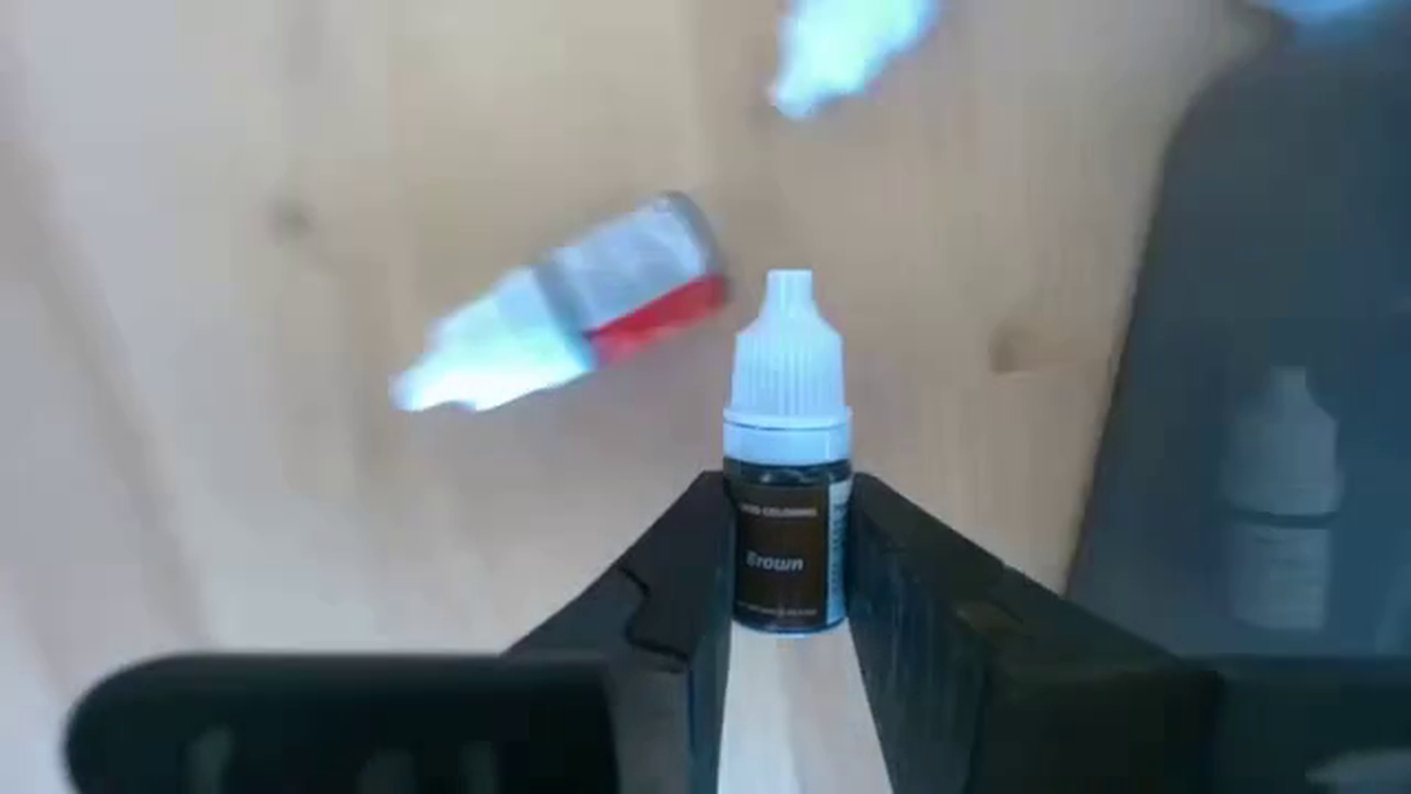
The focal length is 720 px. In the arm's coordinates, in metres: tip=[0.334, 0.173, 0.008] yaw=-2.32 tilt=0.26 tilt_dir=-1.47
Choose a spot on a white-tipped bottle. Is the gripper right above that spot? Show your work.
White-tipped bottle: at (785, 415)
Where the gripper would land: (773, 517)
Offset right in the picture ≈ -0.002 m
Offset up in the picture ≈ 0.018 m
Picture right, in the arm's axes = (cos(yaw), sin(yaw)) = (cos(-2.32), sin(-2.32)) = (-0.681, -0.732)
Picture up, in the arm's axes = (-sin(yaw), cos(yaw)) = (0.732, -0.681)
Move = offset right × picture right + offset up × picture up = -0.002 × (-0.681, -0.732) + 0.018 × (0.732, -0.681) = (0.015, -0.011) m
Target = tip + move = (0.334, 0.173) + (0.015, -0.011) = (0.349, 0.162) m
Length of the move = √(0.015² + (-0.011)²) = 0.019 m
Lined up (within 0.02 m)? 0.019 < 0.02, so yes
